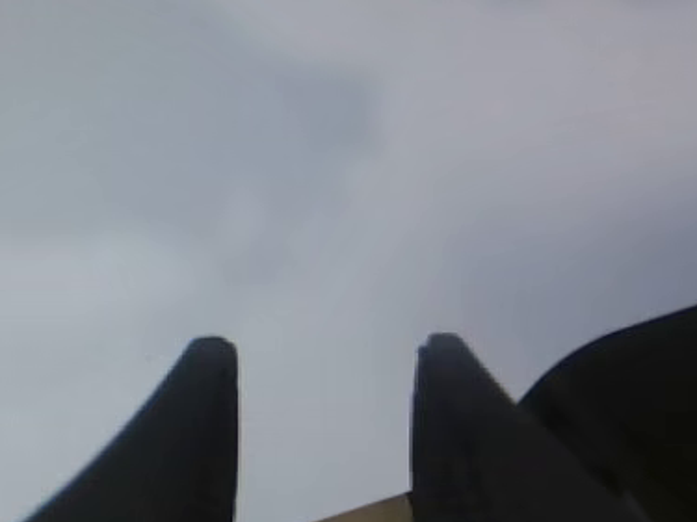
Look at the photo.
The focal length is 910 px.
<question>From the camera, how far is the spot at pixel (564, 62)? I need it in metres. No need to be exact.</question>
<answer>About 0.22 metres.</answer>
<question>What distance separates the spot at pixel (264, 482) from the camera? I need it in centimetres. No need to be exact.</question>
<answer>About 25 centimetres.</answer>
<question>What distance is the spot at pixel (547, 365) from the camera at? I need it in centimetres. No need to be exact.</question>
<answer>About 24 centimetres.</answer>
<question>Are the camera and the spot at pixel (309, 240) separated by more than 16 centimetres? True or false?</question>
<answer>True.</answer>
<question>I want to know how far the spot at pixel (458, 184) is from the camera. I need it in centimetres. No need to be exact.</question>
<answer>About 23 centimetres.</answer>
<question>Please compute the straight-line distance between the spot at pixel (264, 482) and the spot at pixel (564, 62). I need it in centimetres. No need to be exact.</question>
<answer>About 13 centimetres.</answer>
